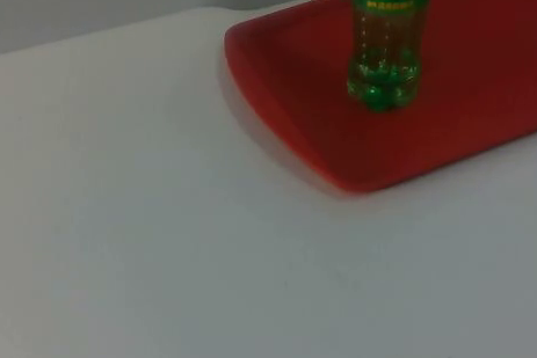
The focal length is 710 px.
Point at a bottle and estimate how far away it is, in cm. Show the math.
Pixel: (387, 9)
Endpoints: (354, 45), (419, 47)
Size in the image = √((419 - 354)² + (47 - 45)²) = 65 px
Physical size ≈ 5.2 cm
Distance from the camera = focal length × physical size / size in the image = 710 × 5.2 / 65 = 56.8 cm
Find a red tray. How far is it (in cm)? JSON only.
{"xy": [519, 61], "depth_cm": 65.1}
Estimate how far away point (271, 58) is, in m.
0.672
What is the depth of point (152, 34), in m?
0.722
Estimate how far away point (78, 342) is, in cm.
48.4
